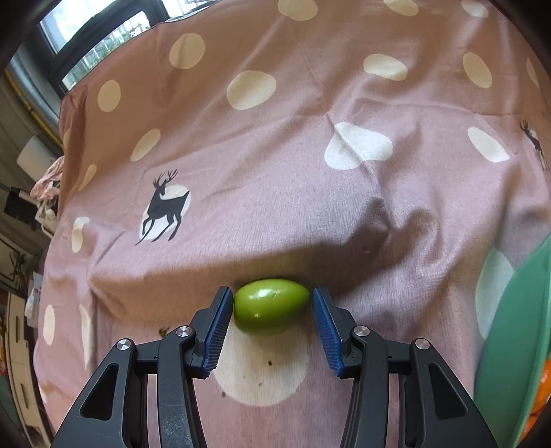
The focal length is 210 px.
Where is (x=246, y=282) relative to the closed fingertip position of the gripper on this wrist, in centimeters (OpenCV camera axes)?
(-1.8, -0.9, -0.5)

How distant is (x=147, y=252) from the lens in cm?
15.3

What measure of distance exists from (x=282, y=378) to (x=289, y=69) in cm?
33.0

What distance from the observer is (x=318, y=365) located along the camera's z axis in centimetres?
11.0

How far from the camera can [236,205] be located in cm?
16.9

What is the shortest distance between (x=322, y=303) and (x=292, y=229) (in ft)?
0.147

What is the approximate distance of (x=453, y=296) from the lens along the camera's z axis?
0.079 metres

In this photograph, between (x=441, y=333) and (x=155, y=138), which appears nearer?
(x=441, y=333)

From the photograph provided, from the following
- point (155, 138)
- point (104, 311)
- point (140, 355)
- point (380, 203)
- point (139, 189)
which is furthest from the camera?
point (155, 138)

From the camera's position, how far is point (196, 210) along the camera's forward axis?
0.182 metres

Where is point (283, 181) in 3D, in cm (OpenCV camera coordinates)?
(0.7, -4.4, 16.8)

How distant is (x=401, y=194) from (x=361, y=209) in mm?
32

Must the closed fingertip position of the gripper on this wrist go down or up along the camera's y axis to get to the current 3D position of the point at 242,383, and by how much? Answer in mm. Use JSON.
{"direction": "down", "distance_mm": 59}

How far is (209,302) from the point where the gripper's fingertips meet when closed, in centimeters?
4.6

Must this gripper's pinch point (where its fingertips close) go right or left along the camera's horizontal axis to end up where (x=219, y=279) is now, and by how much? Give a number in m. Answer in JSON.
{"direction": "left", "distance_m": 0.035}

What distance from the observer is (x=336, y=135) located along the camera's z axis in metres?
0.169

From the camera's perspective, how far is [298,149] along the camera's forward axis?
185 mm

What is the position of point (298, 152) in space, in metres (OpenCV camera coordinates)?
(0.022, -0.076, 0.182)

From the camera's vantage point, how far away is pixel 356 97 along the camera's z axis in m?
0.191

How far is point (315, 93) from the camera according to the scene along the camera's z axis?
20.7 cm

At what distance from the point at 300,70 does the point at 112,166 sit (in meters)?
0.355

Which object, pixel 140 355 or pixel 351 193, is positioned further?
pixel 351 193

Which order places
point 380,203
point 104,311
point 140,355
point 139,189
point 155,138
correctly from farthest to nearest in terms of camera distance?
point 155,138
point 139,189
point 104,311
point 380,203
point 140,355

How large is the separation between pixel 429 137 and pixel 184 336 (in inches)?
10.09

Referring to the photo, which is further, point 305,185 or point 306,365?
point 305,185

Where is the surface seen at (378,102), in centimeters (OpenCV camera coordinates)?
(12.0, -15.4, 18.7)

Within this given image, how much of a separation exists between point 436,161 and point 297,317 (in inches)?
7.13
